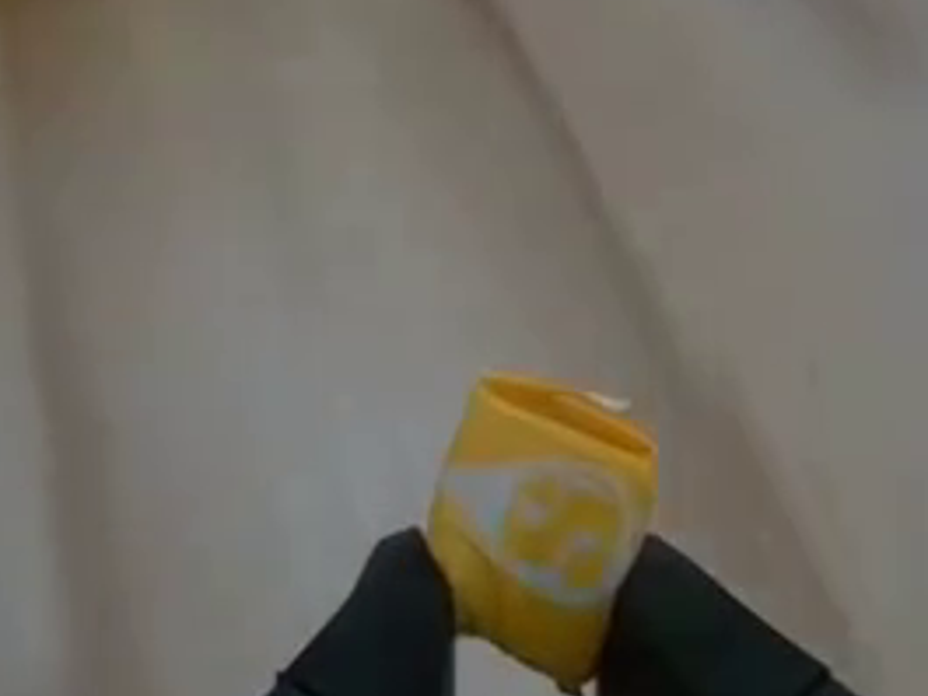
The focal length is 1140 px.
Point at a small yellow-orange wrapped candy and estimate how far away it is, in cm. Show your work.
Pixel: (551, 526)
Opposite edges: (493, 640), (581, 393)
Size in pixels = sqrt((581 - 493)**2 + (640 - 393)**2) = 262 px
Actual size ~ 2.4 cm
Distance = focal length * actual size / size in pixels = 1140 * 2.4 / 262 = 10.4 cm
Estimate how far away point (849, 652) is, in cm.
19.3
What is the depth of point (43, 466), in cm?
25.0
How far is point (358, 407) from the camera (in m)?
0.241
